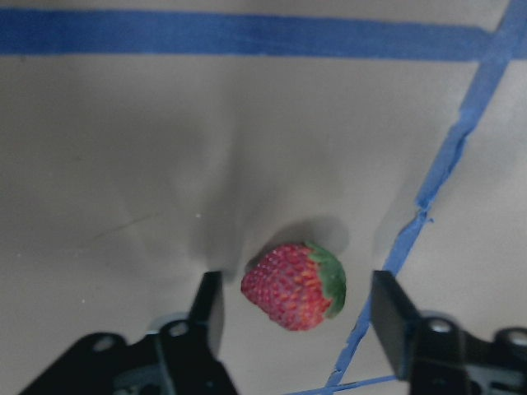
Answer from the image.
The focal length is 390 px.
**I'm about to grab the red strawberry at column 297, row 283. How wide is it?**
1.2 inches

